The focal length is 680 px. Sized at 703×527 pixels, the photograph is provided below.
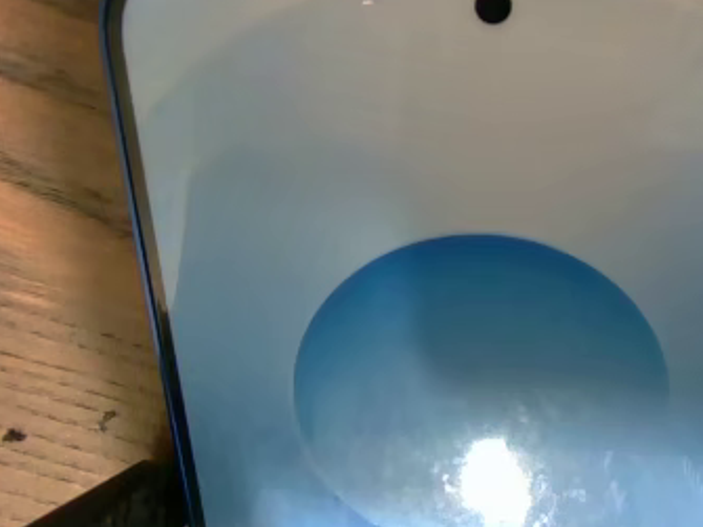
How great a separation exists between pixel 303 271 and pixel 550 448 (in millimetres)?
35

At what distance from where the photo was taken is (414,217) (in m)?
0.069

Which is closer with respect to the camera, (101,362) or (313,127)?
(313,127)

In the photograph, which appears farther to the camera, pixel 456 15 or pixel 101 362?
pixel 101 362

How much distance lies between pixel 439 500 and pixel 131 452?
0.147 feet

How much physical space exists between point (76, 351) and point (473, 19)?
0.067m

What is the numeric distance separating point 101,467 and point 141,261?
39mm

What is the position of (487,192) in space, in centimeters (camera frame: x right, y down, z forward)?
(1.4, -0.7, 6.7)

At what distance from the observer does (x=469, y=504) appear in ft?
0.274

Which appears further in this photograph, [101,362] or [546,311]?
[101,362]

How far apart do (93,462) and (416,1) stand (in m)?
0.078

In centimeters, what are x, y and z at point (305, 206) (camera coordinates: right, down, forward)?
(-0.4, -0.6, 7.1)

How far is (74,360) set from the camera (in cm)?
9.6

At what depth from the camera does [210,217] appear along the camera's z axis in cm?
7.4

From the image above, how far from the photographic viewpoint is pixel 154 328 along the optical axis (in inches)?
3.28

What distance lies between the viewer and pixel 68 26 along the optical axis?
0.079m

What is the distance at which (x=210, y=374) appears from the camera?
0.271ft

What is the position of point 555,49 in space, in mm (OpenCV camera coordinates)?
(19, -20, 60)

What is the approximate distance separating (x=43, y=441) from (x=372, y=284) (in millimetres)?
58

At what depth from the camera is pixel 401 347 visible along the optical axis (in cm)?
7.6

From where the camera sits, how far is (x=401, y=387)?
7.8cm
